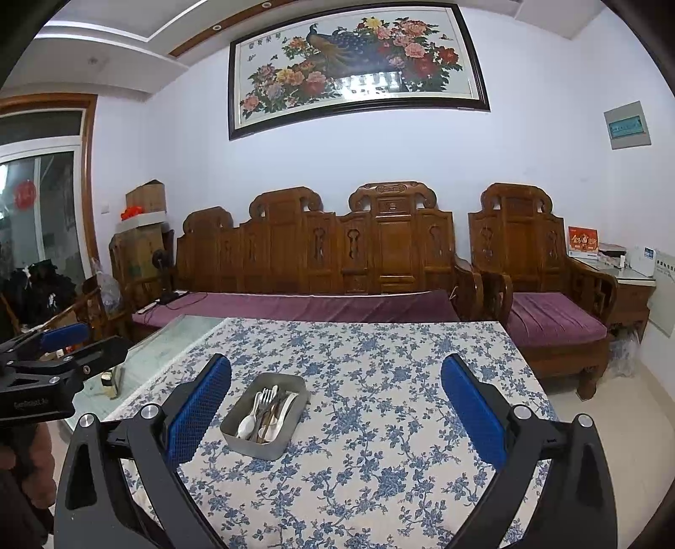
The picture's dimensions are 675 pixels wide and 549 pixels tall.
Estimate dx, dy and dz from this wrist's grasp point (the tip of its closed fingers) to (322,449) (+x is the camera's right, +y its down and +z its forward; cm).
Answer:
(-2.6, 26.7, 28.4)

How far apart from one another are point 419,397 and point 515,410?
518 mm

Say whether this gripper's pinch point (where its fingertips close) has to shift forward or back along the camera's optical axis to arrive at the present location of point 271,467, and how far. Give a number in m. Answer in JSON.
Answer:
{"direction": "forward", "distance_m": 0.242}

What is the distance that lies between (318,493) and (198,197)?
2.135 meters

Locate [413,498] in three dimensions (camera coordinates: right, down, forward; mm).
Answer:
(120, 330, 287)

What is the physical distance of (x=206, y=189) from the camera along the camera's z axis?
70.40 inches

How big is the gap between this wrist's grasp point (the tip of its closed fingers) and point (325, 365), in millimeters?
587

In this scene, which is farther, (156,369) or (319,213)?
(319,213)

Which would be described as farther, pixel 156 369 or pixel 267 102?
pixel 267 102

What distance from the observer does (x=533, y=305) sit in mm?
1045

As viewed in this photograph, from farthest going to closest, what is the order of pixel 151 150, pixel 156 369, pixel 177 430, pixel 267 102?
pixel 151 150 > pixel 267 102 > pixel 156 369 > pixel 177 430

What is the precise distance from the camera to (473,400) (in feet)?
0.267

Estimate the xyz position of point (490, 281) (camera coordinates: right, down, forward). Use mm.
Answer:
(661, -13, 976)

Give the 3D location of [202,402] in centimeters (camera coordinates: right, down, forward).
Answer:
(-5.2, 4.5, 8.4)

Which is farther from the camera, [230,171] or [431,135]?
[230,171]

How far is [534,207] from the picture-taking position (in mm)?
1207

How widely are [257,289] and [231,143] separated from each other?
3.675 feet

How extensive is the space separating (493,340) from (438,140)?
1215 millimetres

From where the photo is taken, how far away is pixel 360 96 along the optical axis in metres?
1.326

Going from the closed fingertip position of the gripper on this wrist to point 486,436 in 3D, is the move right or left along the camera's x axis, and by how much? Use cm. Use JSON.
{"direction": "right", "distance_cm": 5.1}

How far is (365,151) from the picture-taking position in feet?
4.719

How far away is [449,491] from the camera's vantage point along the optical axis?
0.930ft

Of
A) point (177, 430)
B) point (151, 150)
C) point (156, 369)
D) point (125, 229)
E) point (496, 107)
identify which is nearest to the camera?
point (177, 430)

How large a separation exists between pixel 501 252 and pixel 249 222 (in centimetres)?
166.0

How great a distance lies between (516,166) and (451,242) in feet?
2.279

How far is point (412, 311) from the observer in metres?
1.219

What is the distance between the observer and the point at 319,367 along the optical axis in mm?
675
